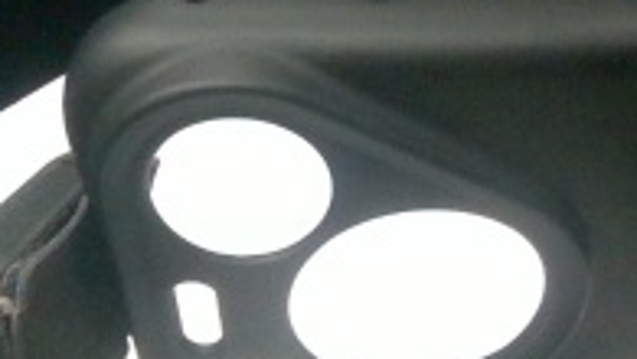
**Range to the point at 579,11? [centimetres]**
~6.8 cm

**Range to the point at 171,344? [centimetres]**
~8.8 cm

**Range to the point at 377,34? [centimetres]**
~6.8 cm

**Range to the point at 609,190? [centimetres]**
~7.4 cm

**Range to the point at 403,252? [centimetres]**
~8.0 cm

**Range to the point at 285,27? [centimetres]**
~6.9 cm

